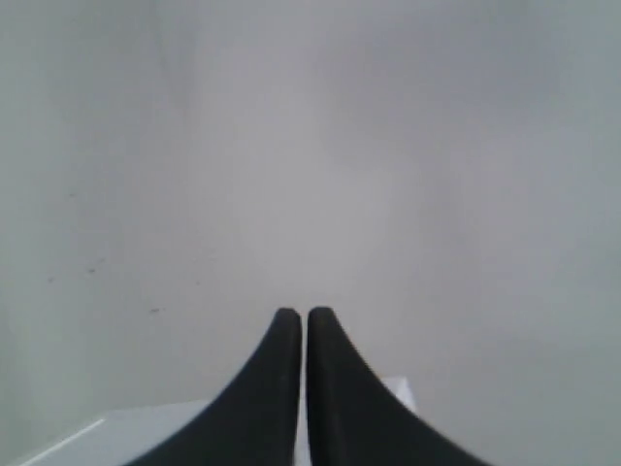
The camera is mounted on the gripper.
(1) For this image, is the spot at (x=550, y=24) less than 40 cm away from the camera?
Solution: No
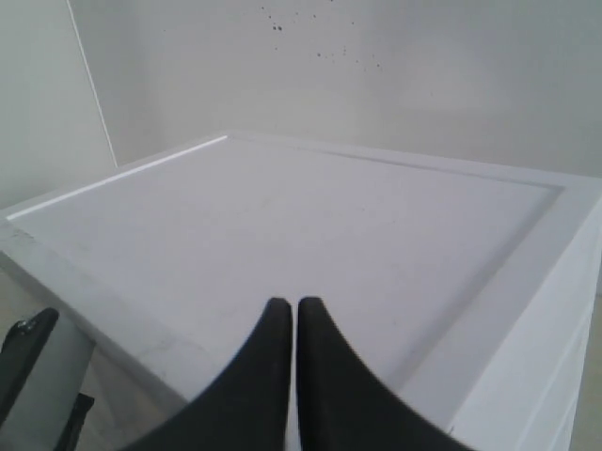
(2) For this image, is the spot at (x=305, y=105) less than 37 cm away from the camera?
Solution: No
